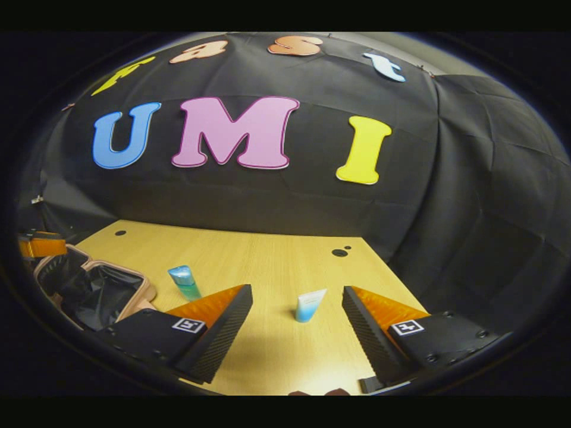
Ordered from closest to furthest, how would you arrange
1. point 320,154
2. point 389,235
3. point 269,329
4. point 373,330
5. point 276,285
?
point 373,330, point 269,329, point 276,285, point 320,154, point 389,235

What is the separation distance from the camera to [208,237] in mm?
596

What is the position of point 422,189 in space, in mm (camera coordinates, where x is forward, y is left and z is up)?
(619, -606, 144)

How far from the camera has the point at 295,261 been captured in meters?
0.52

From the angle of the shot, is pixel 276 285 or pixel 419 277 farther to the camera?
pixel 419 277

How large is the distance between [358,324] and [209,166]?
578 millimetres

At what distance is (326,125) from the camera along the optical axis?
486 mm

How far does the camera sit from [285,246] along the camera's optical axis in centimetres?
60.1

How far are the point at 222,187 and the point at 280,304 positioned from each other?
1.417 feet

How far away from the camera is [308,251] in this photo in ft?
1.93

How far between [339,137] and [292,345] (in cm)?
63.6

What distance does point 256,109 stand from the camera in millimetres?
438

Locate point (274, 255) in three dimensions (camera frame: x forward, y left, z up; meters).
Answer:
(0.541, 0.035, -0.145)

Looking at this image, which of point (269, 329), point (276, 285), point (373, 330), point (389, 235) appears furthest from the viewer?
point (389, 235)

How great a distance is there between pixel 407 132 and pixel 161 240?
102.2 centimetres

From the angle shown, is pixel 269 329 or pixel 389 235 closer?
pixel 269 329

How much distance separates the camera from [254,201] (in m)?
0.60

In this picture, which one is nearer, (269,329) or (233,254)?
(269,329)

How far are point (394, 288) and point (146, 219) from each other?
97.0 cm

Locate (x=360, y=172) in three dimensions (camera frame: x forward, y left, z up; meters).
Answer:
(0.572, -0.255, 0.168)

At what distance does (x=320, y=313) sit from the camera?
0.33m

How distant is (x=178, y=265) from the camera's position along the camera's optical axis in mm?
420

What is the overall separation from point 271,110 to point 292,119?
0.235ft
